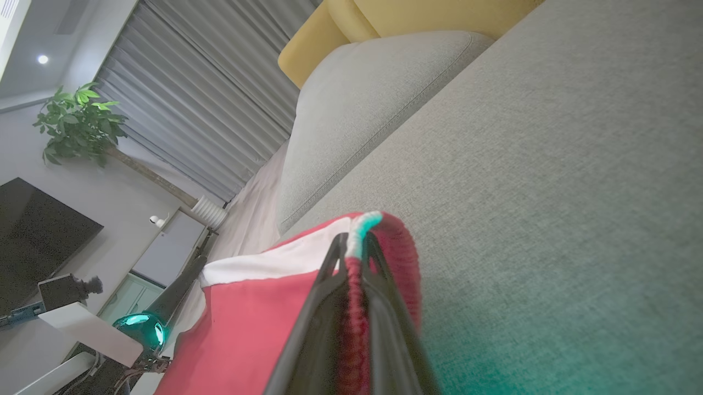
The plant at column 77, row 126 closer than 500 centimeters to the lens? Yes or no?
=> yes
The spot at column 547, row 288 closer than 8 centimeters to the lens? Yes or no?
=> no
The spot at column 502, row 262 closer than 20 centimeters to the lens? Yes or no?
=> yes
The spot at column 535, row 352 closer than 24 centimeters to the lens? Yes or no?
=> yes
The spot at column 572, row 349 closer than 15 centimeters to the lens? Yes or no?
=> yes
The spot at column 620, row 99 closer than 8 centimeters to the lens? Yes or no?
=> no
